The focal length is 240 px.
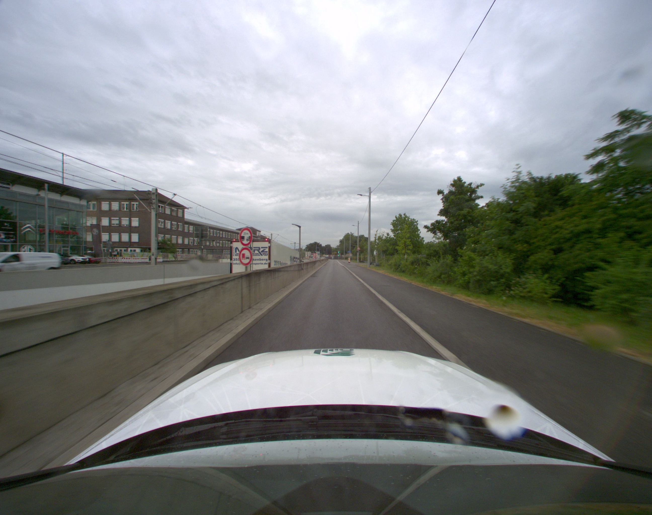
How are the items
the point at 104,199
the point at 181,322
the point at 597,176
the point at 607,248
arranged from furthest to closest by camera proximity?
the point at 104,199
the point at 597,176
the point at 607,248
the point at 181,322

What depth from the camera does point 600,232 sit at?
7743 mm

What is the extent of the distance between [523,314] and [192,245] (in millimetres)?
88050

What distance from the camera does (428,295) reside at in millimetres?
8826

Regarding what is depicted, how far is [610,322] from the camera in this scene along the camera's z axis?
5365 mm

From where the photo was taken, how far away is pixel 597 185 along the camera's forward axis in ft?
30.4

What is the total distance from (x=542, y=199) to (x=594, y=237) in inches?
148

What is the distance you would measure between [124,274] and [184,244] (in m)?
69.1

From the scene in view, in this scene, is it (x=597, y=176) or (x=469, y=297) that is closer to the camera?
(x=469, y=297)

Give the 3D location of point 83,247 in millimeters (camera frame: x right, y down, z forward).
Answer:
(-43173, -1561, 42658)

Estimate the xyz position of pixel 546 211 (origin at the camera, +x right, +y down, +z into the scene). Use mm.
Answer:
(9401, -1939, 10638)

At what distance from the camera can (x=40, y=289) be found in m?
9.72

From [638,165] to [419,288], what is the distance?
848cm

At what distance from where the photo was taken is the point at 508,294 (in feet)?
28.8

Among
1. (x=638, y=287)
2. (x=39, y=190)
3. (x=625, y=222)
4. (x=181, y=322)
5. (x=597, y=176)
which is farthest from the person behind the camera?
(x=39, y=190)

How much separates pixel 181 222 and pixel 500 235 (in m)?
79.5

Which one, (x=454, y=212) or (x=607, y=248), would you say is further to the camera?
(x=454, y=212)

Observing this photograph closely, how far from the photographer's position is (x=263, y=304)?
23.6 feet

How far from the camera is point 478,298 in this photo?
8343 millimetres

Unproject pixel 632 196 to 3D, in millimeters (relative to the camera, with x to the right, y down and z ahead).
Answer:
(10324, -2016, 8346)

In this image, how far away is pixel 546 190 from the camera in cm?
1124

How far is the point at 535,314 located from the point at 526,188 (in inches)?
273

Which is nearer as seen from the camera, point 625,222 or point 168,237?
point 625,222
